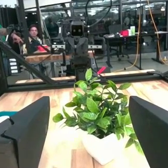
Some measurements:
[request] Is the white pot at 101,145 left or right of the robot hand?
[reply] right
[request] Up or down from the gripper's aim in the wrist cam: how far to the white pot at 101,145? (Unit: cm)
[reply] 17.6cm down
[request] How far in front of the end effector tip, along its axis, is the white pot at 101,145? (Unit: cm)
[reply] about 15.8cm
